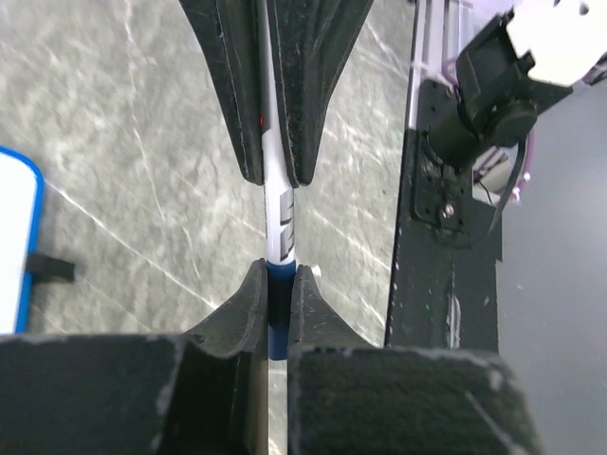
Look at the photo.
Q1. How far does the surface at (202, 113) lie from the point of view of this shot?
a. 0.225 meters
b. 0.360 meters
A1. b

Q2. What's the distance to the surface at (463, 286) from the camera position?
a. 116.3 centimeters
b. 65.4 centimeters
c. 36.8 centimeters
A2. c

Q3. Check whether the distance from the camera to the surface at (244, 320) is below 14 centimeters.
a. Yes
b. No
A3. a

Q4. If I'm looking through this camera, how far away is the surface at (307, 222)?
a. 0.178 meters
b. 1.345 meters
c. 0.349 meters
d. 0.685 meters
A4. c

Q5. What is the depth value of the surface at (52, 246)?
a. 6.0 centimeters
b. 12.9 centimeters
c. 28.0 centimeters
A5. c

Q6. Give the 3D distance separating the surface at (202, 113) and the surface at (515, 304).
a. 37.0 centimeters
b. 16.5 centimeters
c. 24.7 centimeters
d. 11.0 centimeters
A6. a

